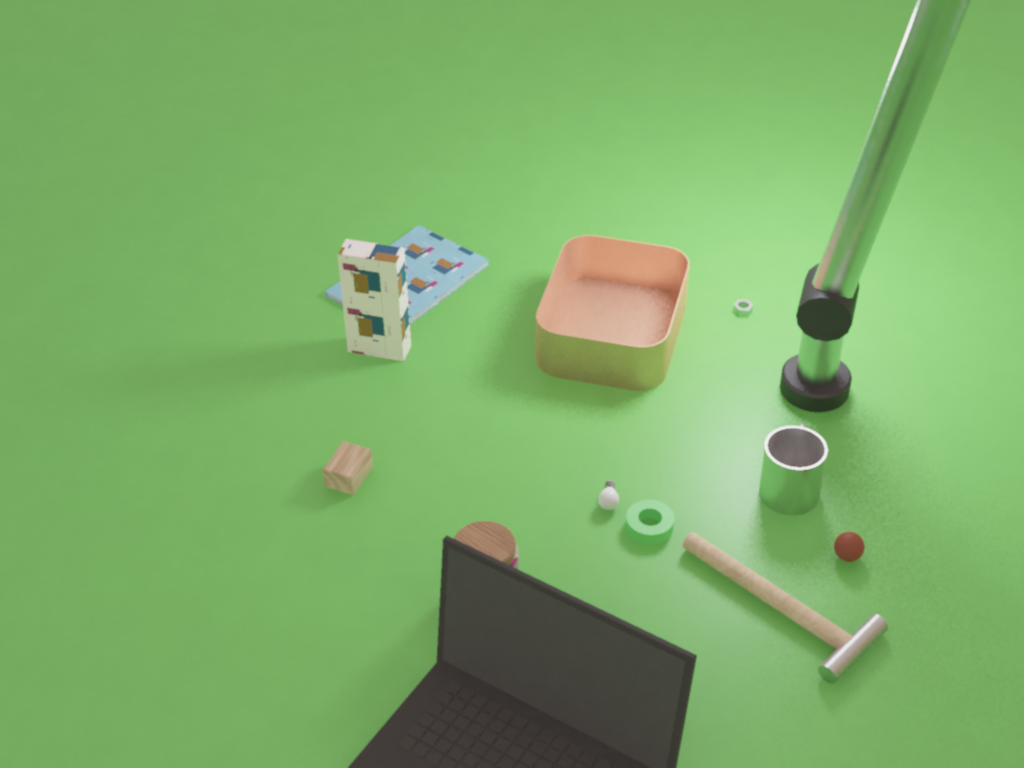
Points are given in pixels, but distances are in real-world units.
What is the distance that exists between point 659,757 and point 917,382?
803mm

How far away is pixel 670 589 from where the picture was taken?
2.069 metres

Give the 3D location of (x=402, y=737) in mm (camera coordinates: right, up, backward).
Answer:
(-129, -416, -1890)

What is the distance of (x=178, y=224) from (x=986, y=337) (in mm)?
1308

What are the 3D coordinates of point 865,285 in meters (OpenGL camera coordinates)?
(0.556, 0.155, -2.527)

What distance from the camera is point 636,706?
180.9 centimetres

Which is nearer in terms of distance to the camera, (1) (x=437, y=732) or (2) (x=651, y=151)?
(1) (x=437, y=732)

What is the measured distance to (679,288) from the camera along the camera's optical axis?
2500 millimetres

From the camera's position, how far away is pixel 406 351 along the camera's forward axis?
241.0 centimetres

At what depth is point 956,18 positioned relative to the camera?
6.182 feet

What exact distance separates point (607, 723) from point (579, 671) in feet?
0.238

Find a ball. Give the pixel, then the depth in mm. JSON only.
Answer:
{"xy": [849, 546], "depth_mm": 2074}

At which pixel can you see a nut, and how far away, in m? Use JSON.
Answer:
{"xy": [743, 308], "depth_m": 2.467}

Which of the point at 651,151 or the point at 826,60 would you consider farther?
the point at 826,60

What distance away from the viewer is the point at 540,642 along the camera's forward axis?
1.848 meters

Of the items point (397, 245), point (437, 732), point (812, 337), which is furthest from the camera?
point (397, 245)

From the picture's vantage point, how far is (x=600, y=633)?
70.29 inches

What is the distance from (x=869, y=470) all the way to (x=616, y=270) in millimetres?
535

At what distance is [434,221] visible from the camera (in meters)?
2.665
